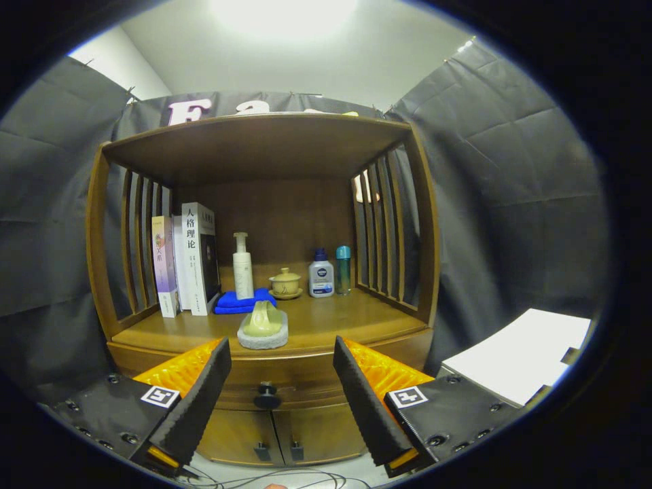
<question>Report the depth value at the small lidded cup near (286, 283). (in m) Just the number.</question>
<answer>0.515</answer>
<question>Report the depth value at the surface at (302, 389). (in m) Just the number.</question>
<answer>0.261</answer>
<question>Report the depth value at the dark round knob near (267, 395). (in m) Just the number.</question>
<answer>0.217</answer>
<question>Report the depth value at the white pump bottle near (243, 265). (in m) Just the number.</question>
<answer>0.482</answer>
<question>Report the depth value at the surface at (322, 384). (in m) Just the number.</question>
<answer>0.268</answer>
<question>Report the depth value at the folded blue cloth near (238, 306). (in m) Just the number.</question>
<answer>0.423</answer>
